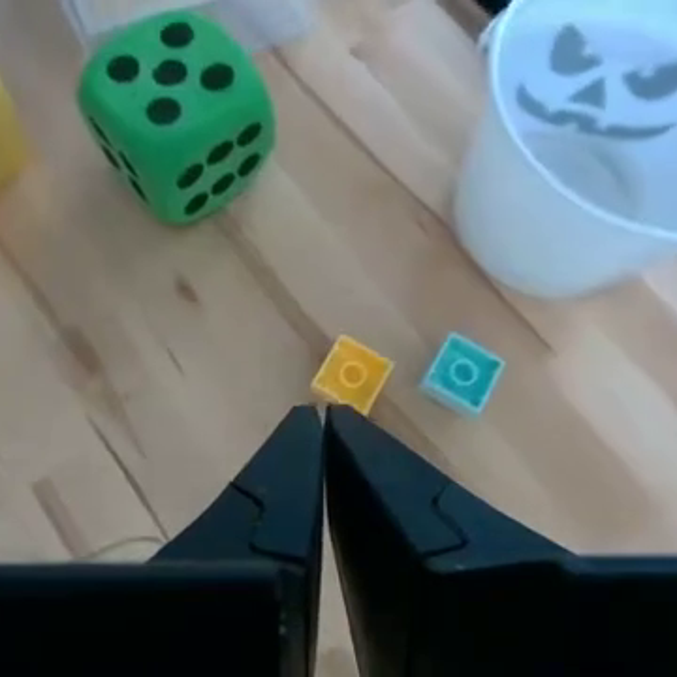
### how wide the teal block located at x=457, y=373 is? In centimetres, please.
The teal block located at x=457, y=373: about 3.3 cm.

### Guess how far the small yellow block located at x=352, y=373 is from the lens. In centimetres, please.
It's about 32.0 cm away.

